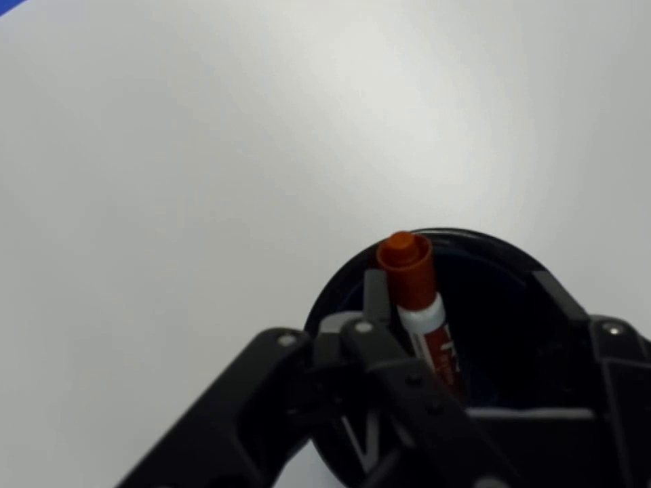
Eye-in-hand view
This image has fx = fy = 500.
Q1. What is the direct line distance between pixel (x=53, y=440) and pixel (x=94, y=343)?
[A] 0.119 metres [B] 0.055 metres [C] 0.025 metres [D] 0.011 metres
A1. [B]

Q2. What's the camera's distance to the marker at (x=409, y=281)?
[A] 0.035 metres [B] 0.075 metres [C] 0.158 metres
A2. [C]

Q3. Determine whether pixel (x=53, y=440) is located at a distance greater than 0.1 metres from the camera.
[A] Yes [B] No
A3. [A]

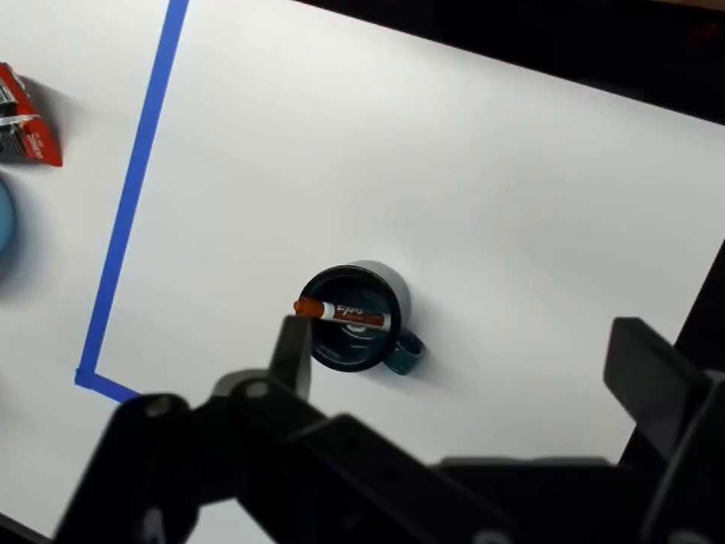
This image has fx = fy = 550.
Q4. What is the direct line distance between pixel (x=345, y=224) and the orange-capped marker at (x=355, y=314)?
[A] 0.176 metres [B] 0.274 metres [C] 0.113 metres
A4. [C]

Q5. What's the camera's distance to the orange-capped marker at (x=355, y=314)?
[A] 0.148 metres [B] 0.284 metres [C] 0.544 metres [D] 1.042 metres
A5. [C]

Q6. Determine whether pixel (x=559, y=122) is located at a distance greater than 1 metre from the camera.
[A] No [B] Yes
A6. [A]

